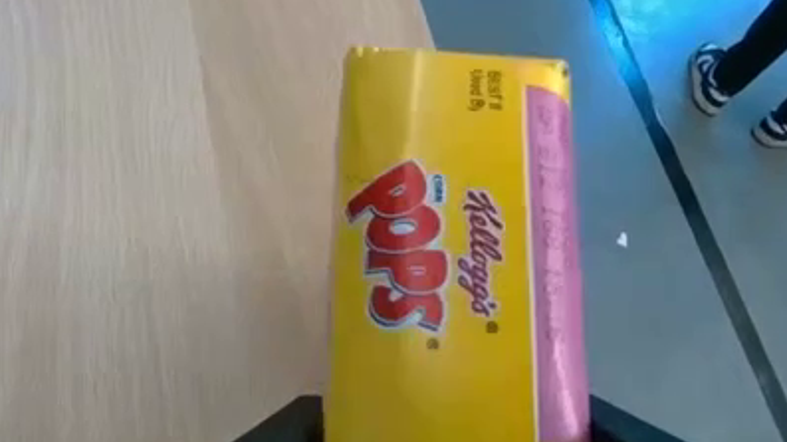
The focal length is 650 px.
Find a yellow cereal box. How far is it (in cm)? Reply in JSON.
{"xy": [460, 391], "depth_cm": 8.9}
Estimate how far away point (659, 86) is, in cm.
202.7
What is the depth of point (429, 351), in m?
0.091
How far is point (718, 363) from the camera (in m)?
1.635
